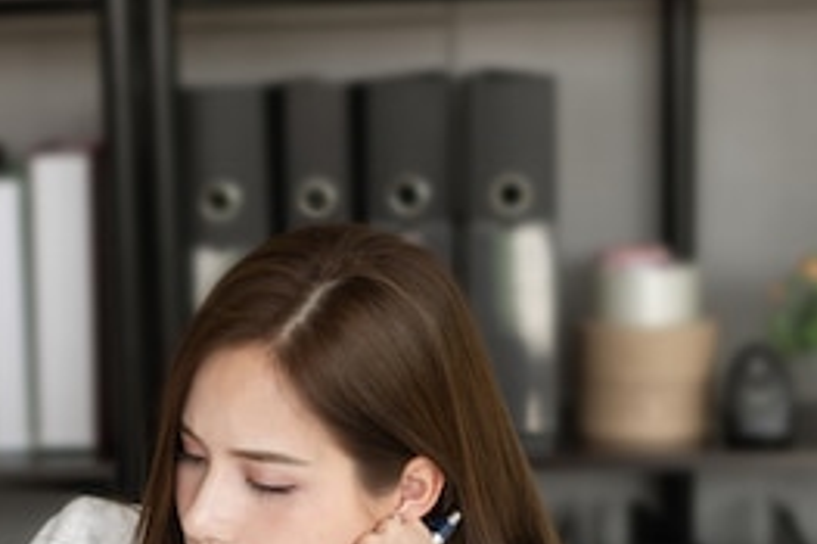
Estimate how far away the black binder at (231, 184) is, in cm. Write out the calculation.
Endpoints: (184, 90), (195, 309)
True span ≈ 23.1 cm
Apparent span = √((195 - 184)² + (309 - 90)²) = 219 px
Focal length ≈ 2530 px
Distance from the camera = focal length · true span / apparent span = 2530 · 23.1 / 219 = 266.9 cm
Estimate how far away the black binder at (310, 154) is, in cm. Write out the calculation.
Endpoints: (313, 80), (317, 223)
True span ≈ 15.1 cm
Apparent span = √((317 - 313)² + (223 - 80)²) = 143 px
Distance from the camera = focal length · true span / apparent span = 2530 · 15.1 / 143 = 267.2 cm
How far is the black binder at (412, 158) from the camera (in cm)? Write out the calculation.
Endpoints: (442, 73), (444, 261)
True span ≈ 19.6 cm
Apparent span = √((444 - 442)² + (261 - 73)²) = 188 px
Distance from the camera = focal length · true span / apparent span = 2530 · 19.6 / 188 = 263.8 cm
